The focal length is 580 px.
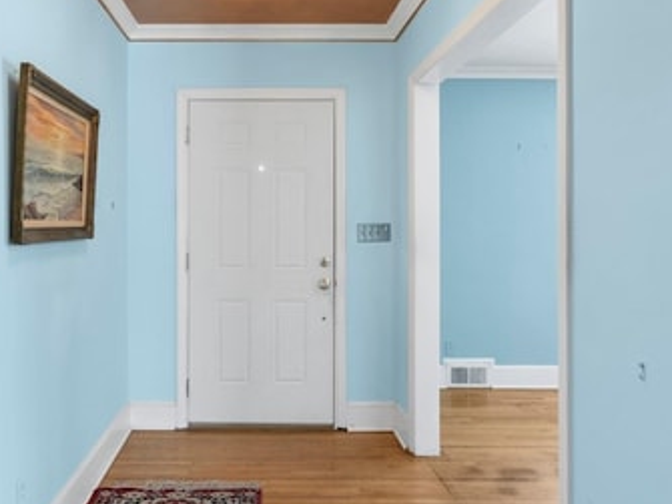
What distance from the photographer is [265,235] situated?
372 cm

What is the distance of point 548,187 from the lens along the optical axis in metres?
4.88

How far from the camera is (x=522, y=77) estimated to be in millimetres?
4791

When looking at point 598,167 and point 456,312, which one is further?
point 456,312

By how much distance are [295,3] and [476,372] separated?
3.15 m

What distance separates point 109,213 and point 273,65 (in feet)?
4.60

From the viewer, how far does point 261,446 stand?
3.46m

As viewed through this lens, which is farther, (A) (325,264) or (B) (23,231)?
(A) (325,264)

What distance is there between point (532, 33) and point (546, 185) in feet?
4.41

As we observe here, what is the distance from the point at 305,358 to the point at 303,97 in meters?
1.66

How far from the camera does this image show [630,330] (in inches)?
57.6

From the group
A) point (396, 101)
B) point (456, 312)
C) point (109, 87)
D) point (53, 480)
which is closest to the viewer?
point (53, 480)

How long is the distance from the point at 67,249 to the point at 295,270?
5.35 ft

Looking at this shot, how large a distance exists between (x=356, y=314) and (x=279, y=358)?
1.85 feet

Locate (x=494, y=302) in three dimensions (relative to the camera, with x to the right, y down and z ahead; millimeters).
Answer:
(1222, 381, 4895)

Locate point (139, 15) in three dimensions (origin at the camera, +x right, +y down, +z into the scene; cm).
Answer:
(-118, -142, 328)

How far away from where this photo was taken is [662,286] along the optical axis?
53.0 inches

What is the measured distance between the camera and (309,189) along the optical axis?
3.74 meters

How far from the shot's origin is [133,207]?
3.59 metres

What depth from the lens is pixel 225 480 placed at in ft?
9.74

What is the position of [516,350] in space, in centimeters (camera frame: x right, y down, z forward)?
(139, 76, 492)

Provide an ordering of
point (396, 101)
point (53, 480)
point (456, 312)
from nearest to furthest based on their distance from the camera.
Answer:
point (53, 480) < point (396, 101) < point (456, 312)

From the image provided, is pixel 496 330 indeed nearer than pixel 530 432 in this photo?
No
